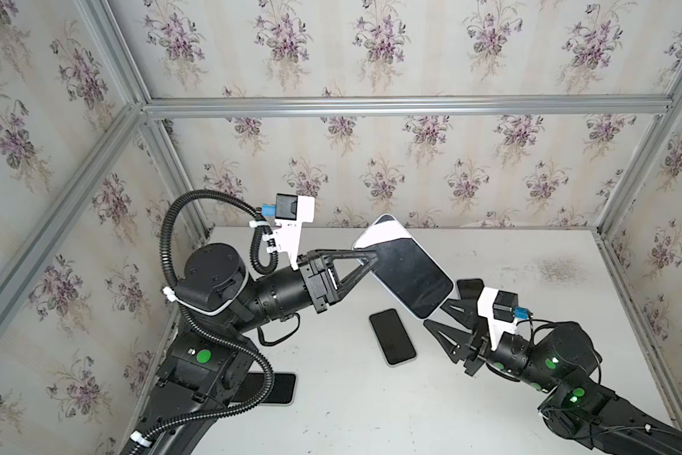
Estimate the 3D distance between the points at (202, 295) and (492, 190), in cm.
95.4
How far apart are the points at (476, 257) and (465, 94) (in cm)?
42.4
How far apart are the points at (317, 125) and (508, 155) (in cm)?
50.7
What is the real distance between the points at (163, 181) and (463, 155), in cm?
77.8
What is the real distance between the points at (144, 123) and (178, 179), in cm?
17.4
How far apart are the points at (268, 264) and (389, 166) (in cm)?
70.9
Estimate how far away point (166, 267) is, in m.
0.422
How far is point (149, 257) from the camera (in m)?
0.421
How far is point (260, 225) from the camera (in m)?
0.507
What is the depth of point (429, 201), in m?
1.231
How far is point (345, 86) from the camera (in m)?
1.004
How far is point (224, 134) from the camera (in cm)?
108.9
